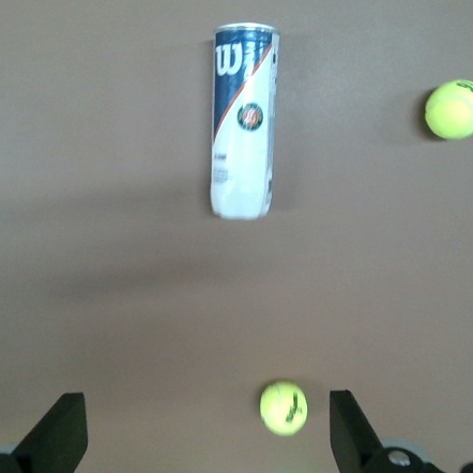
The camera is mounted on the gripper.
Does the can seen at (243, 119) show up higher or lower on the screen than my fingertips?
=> higher
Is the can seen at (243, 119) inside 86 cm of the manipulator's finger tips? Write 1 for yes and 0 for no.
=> 1
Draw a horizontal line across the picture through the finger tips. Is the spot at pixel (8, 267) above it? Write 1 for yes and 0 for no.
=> 1
